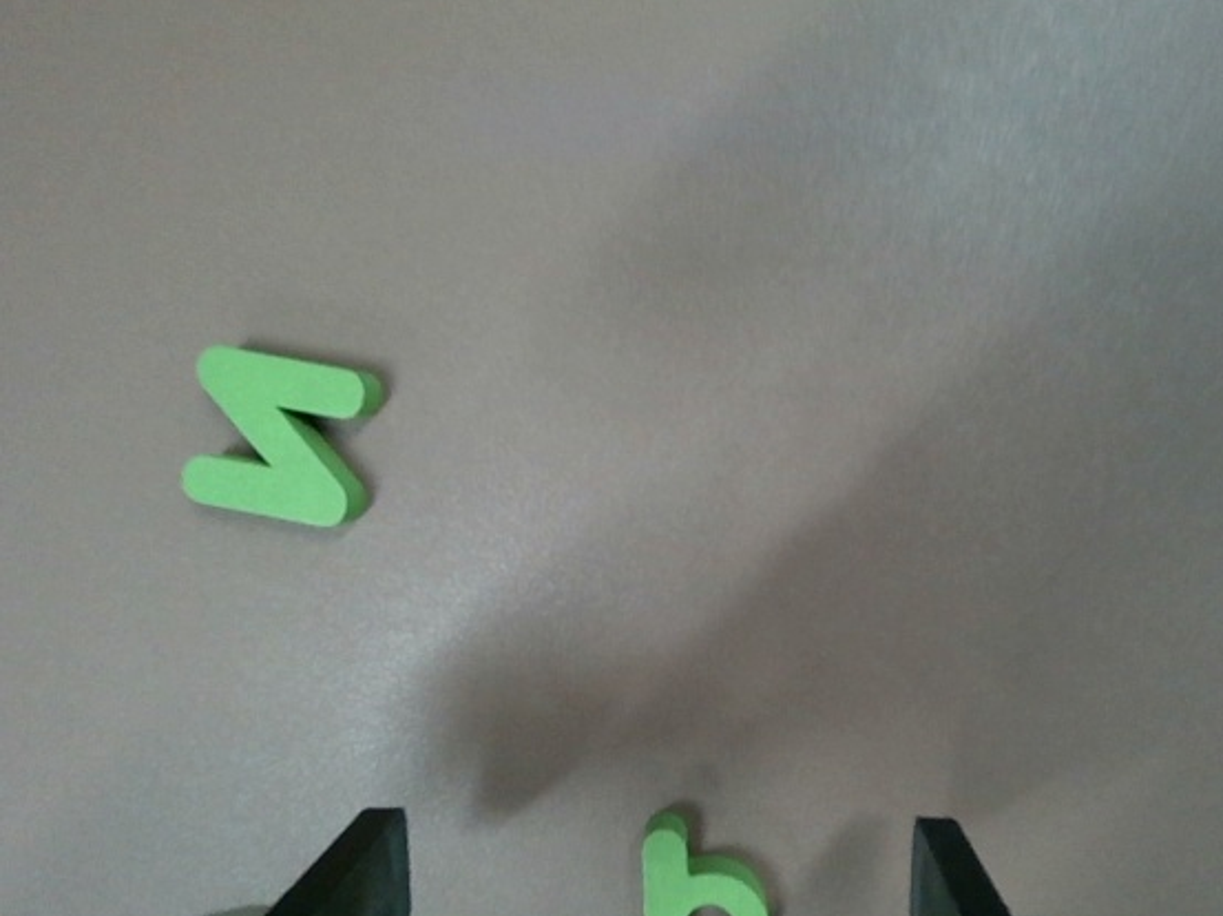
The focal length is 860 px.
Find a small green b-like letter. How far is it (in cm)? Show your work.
Location: (686, 883)
Endpoints: (643, 903), (765, 898)
Size in pixels = √((765 − 643)² + (903 − 898)²) = 122 px
Actual size ≈ 2.3 cm
Depth = focal length × actual size / size in pixels = 860 × 2.3 / 122 = 16.2 cm
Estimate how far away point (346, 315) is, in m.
0.16
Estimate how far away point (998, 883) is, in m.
0.17
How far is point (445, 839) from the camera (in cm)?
17.2
